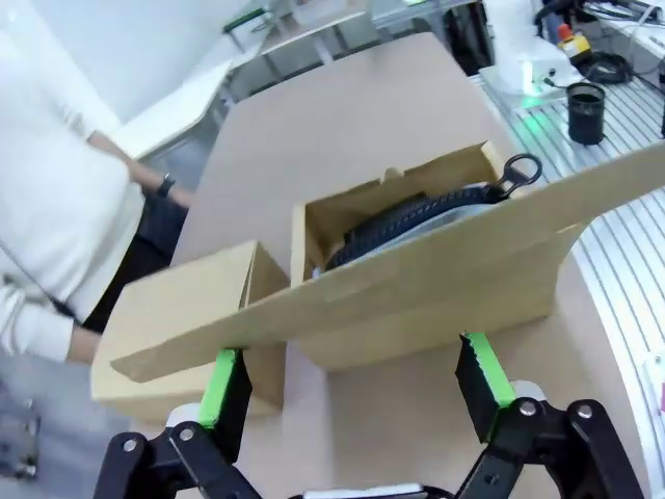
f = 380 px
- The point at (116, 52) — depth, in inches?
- Close to 65.9 inches.
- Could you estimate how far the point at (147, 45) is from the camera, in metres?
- Depth: 1.899 metres.
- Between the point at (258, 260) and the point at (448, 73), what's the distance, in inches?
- Approximately 21.8 inches.
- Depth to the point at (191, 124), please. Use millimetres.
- 1118 millimetres or so.
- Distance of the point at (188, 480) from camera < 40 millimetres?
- no
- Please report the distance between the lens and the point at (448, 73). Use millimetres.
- 676 millimetres from the camera.
